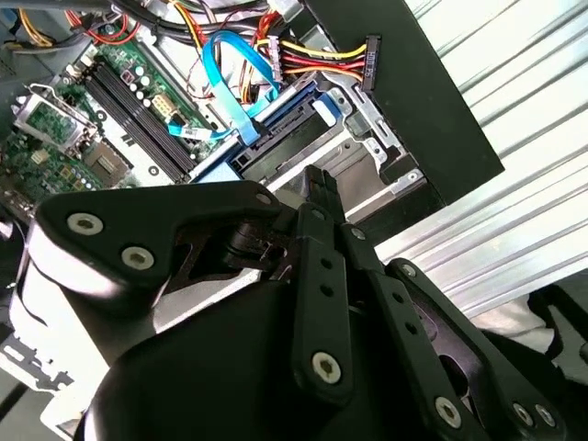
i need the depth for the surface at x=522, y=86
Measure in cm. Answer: 33.1
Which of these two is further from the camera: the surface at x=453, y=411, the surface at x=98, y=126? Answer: surface at x=98, y=126
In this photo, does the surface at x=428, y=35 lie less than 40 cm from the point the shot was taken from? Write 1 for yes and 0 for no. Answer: 1
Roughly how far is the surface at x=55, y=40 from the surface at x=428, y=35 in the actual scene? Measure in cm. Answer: 33.4
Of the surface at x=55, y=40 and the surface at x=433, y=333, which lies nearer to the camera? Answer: surface at x=433, y=333
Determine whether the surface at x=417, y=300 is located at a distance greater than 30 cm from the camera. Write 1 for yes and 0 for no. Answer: 0
